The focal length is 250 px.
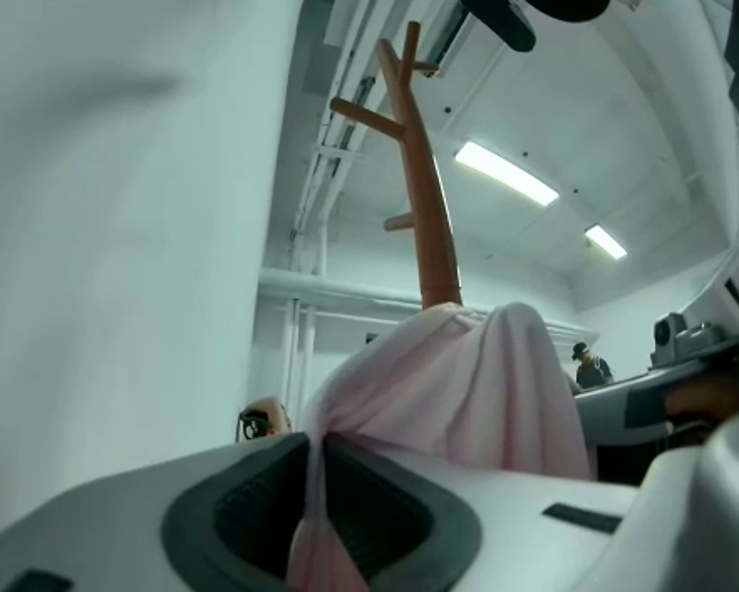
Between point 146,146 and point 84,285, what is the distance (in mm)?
91

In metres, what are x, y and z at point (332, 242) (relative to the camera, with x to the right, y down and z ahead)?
(-0.287, -0.436, 2.011)

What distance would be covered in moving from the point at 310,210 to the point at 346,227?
378 mm

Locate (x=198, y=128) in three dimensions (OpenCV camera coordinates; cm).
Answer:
(-14.3, -15.5, 17.1)

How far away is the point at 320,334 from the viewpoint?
1880 mm

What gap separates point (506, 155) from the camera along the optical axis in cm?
188.5

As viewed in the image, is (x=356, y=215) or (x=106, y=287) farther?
(x=356, y=215)

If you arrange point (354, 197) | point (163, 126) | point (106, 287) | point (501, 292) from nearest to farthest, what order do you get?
1. point (106, 287)
2. point (163, 126)
3. point (354, 197)
4. point (501, 292)

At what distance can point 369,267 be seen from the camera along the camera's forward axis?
209.3cm

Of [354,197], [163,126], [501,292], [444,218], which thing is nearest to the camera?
[163,126]

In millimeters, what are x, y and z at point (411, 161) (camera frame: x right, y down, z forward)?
(40, -118, 216)

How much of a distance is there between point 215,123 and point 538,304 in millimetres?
3579

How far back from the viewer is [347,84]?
3.407 ft

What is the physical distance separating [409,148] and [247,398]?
1.79 metres

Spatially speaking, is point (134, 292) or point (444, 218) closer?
point (134, 292)

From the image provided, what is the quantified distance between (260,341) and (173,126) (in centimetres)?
173.3

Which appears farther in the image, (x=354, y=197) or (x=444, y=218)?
(x=354, y=197)

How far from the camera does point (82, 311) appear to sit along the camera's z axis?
0.226 ft

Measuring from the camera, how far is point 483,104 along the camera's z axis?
4.942ft

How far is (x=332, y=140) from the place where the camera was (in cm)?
129.0

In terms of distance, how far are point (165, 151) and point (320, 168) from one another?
1479 mm

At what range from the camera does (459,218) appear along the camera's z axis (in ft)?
8.17

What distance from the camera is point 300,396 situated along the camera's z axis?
1.60m
